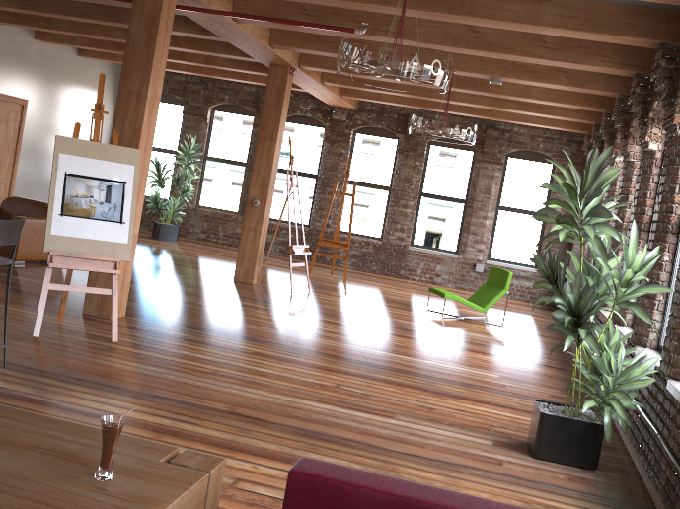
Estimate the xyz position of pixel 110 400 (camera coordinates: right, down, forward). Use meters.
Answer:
(-1.41, 0.90, 5.40)

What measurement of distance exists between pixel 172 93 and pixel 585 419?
44.0 ft

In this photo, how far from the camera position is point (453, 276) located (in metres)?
16.6

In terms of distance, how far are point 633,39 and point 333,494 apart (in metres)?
5.48

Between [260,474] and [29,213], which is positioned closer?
[260,474]

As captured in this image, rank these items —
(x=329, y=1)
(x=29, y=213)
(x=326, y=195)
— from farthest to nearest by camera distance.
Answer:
(x=326, y=195) → (x=29, y=213) → (x=329, y=1)

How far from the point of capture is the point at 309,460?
9.78 feet

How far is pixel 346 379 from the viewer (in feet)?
23.6

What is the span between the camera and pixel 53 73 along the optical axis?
15.2 metres

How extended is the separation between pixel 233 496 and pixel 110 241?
11.4 ft

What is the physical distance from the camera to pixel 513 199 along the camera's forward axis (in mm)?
16457

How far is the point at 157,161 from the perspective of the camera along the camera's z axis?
1670cm

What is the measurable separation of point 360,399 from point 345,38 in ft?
8.67

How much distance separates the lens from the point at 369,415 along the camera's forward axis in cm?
613

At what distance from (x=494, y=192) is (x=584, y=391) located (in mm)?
10801

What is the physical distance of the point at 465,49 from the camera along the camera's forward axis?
8.74 m

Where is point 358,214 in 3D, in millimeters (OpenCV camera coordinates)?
(365, -783, 17025)

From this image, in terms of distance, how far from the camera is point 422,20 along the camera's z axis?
28.8 feet

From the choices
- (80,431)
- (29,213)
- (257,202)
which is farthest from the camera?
(257,202)

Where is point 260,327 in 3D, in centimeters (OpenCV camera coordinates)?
(-82, 74, 896)

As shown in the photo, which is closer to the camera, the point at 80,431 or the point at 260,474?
the point at 80,431

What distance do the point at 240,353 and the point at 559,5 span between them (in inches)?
155

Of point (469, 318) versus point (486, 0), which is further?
point (469, 318)
